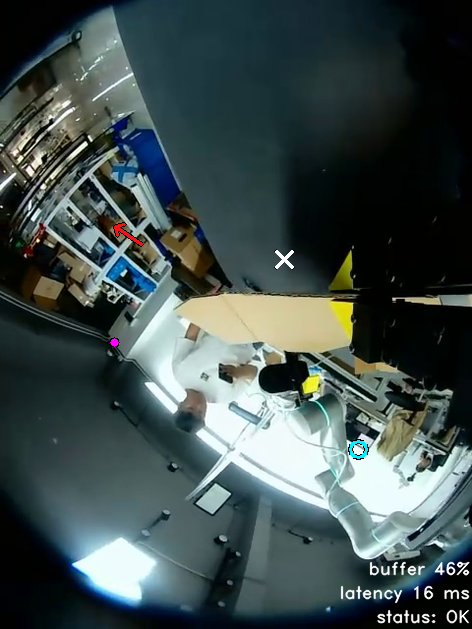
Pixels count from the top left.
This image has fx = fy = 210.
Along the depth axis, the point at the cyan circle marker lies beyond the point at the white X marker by 6.3 feet.
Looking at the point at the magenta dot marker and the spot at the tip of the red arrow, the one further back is the point at the magenta dot marker.
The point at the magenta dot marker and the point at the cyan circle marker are 15.2 feet apart.
